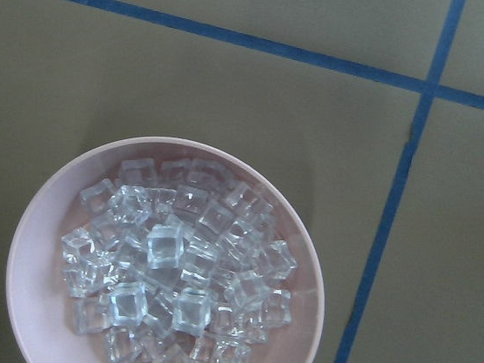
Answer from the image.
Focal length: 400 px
the ice located at <94, 198> measured width: 3cm
camera-to-ice located at <94, 198> distance: 30cm
